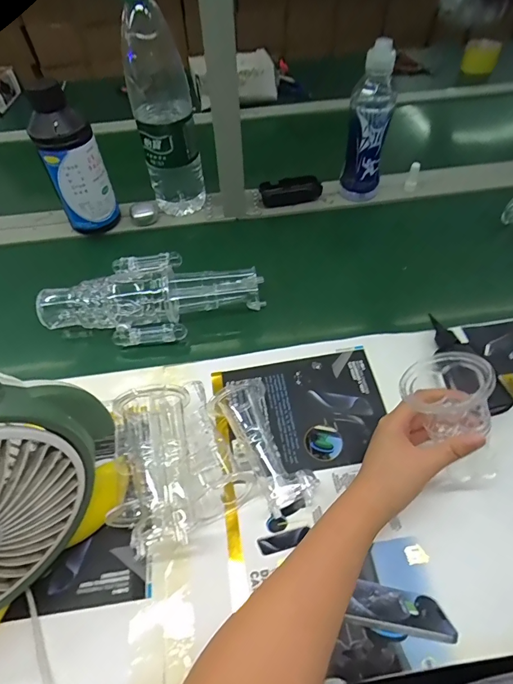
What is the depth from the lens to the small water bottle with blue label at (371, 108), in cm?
67.5
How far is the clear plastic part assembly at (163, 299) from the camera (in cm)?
56.5
